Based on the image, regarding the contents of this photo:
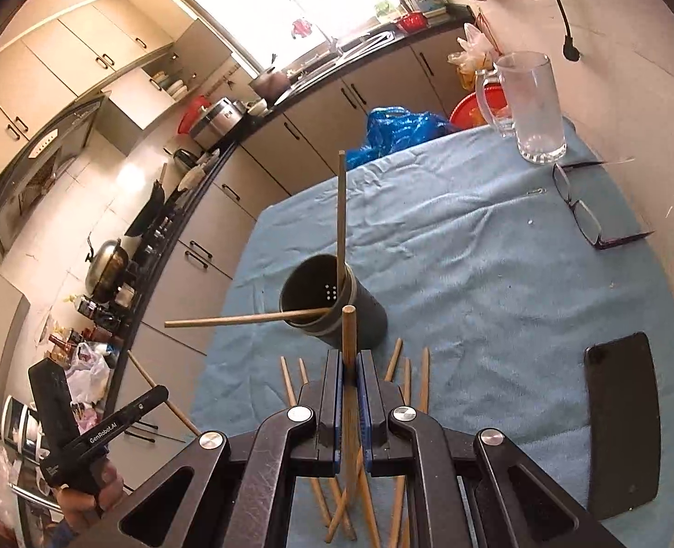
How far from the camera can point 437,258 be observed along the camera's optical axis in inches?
12.98

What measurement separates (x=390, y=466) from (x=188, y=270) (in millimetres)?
1224

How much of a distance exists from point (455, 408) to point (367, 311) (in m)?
0.131

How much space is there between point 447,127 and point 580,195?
1.530 ft

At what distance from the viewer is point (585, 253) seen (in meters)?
0.216

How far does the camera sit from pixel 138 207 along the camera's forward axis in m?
1.377

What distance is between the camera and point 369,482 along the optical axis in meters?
0.225

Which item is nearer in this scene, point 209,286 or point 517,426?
point 517,426

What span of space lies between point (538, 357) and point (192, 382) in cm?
115.5

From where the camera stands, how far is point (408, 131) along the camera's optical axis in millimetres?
623

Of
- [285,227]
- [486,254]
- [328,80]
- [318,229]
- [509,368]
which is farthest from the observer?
[328,80]

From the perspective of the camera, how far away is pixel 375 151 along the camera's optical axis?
2.714 feet

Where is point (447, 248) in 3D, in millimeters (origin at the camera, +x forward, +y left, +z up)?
(329, -135, 32)

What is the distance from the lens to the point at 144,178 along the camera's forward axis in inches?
56.39

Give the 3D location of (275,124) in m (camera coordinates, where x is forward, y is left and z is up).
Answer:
(1.365, 0.339, 0.813)

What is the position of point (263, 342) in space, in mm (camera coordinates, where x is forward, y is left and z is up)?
(425, 115, -107)

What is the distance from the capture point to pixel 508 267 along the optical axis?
26.8cm

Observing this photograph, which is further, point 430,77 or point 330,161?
point 330,161

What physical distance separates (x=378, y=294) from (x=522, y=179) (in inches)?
10.05

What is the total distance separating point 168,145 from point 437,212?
198.3 cm

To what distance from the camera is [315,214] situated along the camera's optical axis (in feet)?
1.777

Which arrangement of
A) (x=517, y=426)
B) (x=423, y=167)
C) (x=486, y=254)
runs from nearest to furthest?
(x=517, y=426) → (x=486, y=254) → (x=423, y=167)

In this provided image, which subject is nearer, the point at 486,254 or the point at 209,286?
the point at 486,254
